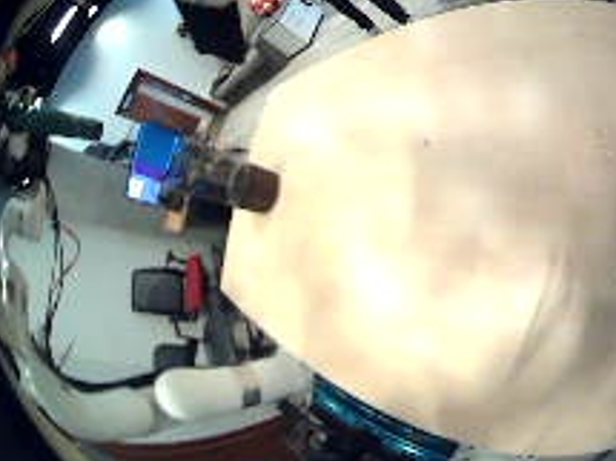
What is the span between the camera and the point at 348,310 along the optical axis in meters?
0.345

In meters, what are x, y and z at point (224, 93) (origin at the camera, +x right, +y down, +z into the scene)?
(-1.583, -2.342, 3.300)

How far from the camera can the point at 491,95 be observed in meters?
0.194

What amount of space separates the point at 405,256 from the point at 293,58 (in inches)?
125.65

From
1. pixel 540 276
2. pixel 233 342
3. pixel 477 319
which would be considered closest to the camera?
pixel 540 276

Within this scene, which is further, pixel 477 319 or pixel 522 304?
pixel 477 319

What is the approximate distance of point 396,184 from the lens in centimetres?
30.6

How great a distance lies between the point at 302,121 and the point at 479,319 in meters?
0.571

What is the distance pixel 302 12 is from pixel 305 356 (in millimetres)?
3391

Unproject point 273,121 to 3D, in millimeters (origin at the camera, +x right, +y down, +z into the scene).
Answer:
(-126, -354, 664)

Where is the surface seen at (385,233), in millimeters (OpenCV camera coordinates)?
(116, 6, 311)

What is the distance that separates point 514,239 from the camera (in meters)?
0.175

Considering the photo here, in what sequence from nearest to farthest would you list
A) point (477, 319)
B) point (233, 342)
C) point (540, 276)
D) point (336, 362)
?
point (540, 276), point (477, 319), point (336, 362), point (233, 342)

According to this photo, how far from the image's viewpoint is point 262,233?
0.584 meters

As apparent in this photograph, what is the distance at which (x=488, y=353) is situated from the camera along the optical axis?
18.0 cm

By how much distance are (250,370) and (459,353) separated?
393 mm

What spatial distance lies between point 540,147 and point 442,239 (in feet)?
0.585

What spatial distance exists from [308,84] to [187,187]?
0.438 metres

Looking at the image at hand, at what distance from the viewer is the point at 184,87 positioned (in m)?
3.253

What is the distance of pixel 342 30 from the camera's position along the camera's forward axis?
1.743 m

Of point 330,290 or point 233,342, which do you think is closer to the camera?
point 330,290

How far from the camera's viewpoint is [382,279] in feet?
1.003

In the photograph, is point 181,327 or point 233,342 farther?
point 181,327
